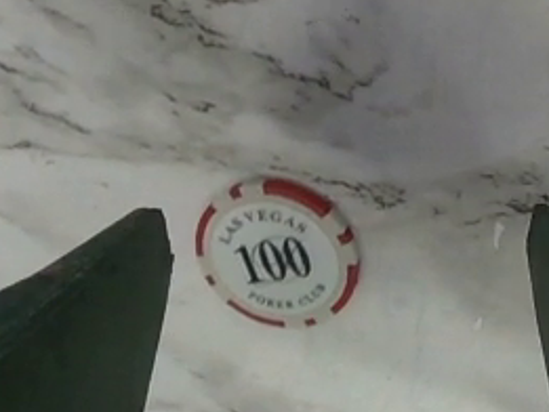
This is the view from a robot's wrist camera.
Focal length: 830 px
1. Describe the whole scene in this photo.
A round red-and-white poker chip lies flat on a pale, marble-patterned surface with dark veins. The chip has 100 printed in its middle, with the words Las Vegas above and Poker Club below. Two dark green gripper fingers reach in from the left and right edges.
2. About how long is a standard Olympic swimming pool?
50 metres
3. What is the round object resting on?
A marble-patterned surface
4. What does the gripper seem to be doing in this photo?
Reaching to pick something up
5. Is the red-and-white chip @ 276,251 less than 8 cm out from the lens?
No.
